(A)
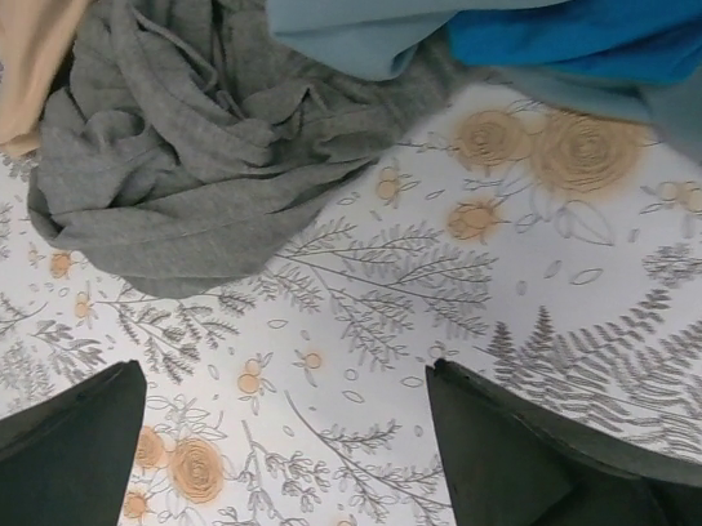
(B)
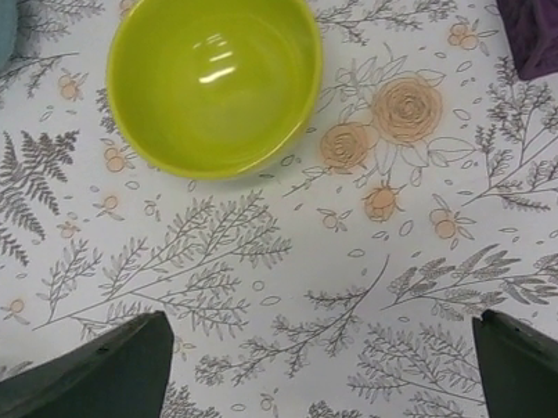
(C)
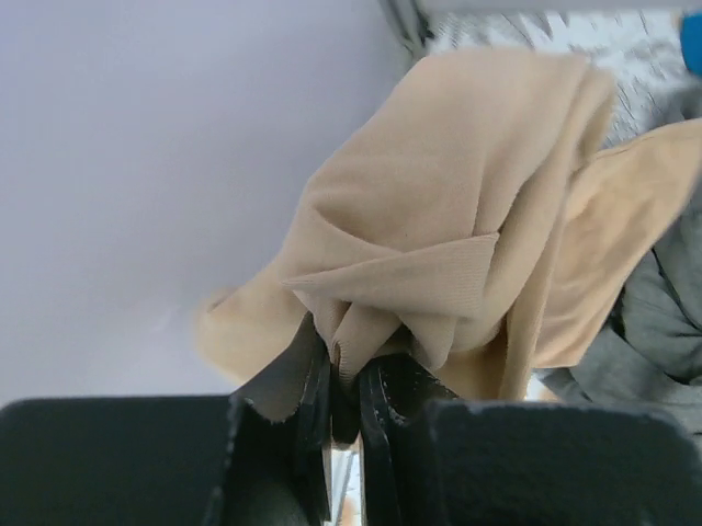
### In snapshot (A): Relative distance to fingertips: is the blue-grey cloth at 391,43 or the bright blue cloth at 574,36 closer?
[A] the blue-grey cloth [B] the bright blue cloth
A

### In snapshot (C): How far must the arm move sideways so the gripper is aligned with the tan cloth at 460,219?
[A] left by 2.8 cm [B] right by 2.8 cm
B

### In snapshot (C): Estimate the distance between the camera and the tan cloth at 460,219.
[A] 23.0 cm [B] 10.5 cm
B

